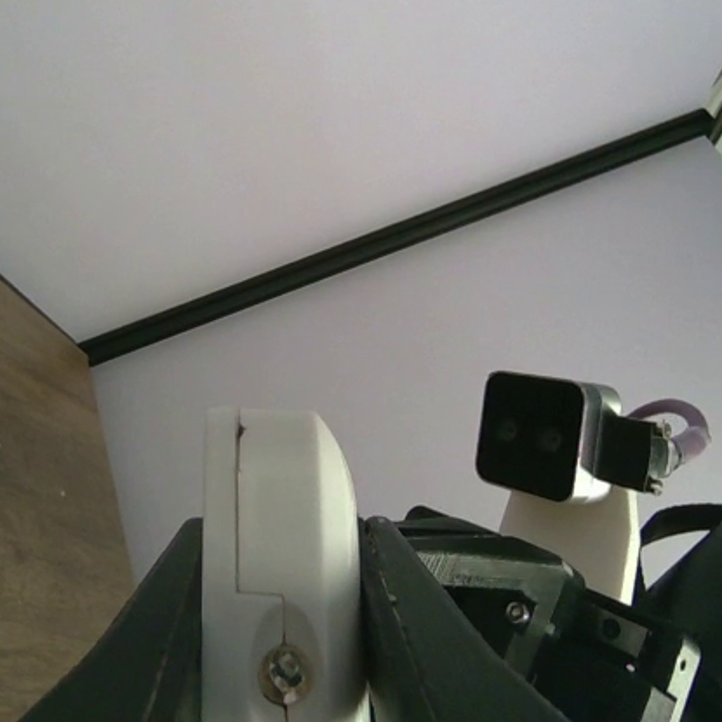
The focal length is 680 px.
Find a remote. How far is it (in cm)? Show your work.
Pixel: (279, 496)
Opposite edges: (202, 564), (359, 564)
Size in pixels = 359 - 202 = 157 px
True size ≈ 1.8 cm
Distance = focal length * true size / size in pixels = 680 * 1.8 / 157 = 7.8 cm
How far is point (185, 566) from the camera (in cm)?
7.6
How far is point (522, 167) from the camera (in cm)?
95.1
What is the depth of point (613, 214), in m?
0.95
